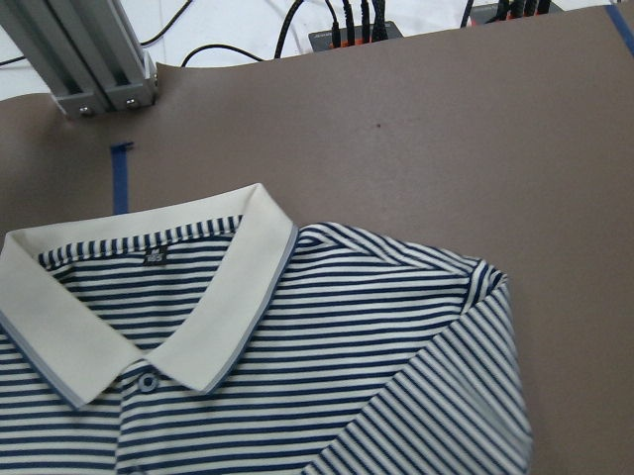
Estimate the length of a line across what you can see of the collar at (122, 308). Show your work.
Real span ≈ 16.7 cm
Opposite edges: (6, 331), (278, 279)
Span in pixels = √((278 − 6)² + (331 − 279)²) = 277 px
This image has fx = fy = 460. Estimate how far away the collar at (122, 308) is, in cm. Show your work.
Depth = focal length × real span ÷ span in pixels = 460 × 16.7 ÷ 277 = 27.7 cm
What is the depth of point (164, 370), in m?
0.263
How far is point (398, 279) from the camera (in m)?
0.283
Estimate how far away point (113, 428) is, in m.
0.256
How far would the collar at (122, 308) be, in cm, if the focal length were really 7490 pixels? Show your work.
Depth = focal length × real span ÷ span in pixels = 7490 × 16.7 ÷ 277 = 451.6 cm
